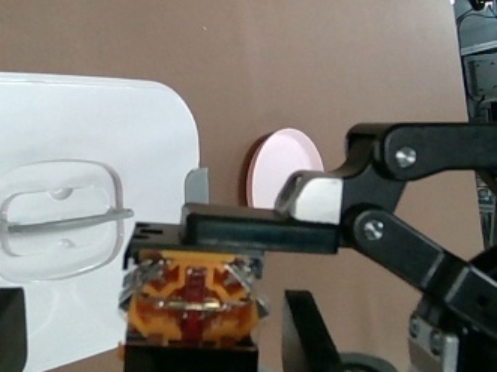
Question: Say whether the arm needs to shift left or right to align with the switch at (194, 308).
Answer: right

